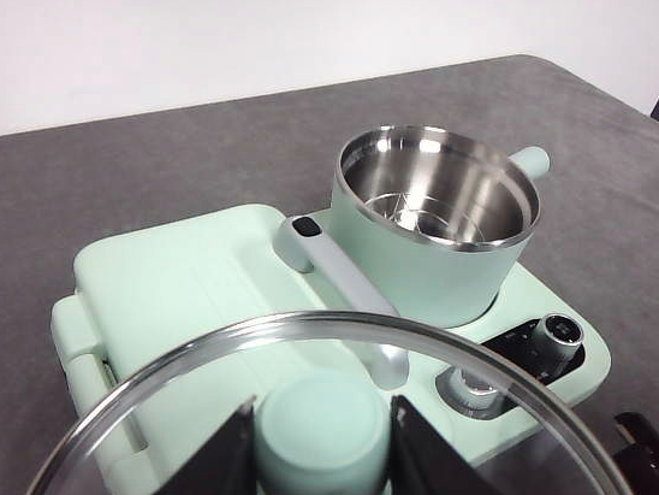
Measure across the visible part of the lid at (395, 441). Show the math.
Actual size ≈ 15.2 cm
Edge pixels: (61, 440), (597, 443)
Size in the image = √((597 - 61)² + (443 - 440)²) = 536 px
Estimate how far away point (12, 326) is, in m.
0.437
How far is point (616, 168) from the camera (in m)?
0.763
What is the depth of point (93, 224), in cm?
53.4
